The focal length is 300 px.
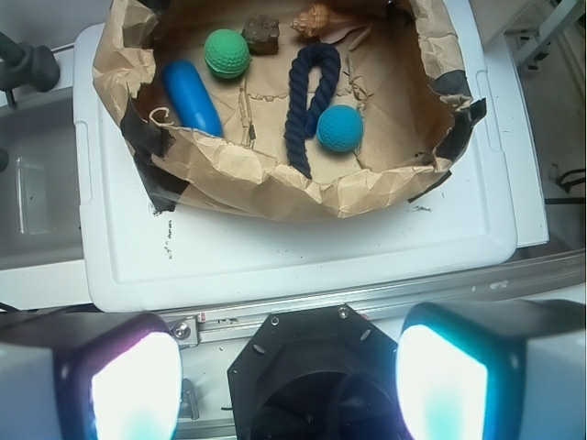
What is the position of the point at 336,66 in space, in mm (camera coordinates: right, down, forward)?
(52, -143, 268)

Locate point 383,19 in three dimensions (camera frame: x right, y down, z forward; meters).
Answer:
(0.098, -0.191, 0.269)

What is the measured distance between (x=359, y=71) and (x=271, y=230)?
169mm

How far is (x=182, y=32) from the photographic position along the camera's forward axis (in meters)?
0.274

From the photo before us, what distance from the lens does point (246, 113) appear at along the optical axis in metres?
0.274

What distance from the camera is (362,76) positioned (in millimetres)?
275

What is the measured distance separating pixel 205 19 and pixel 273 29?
6.7cm

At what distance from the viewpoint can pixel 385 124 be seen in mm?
271

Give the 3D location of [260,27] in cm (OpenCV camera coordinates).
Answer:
(-1.7, -17.5, 26.1)

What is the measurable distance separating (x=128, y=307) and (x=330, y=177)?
0.215 meters

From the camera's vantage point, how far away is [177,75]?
256 millimetres

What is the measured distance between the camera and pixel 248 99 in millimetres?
275

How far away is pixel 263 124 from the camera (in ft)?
0.899

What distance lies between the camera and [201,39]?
27.5 cm

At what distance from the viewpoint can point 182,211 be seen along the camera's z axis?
272 millimetres
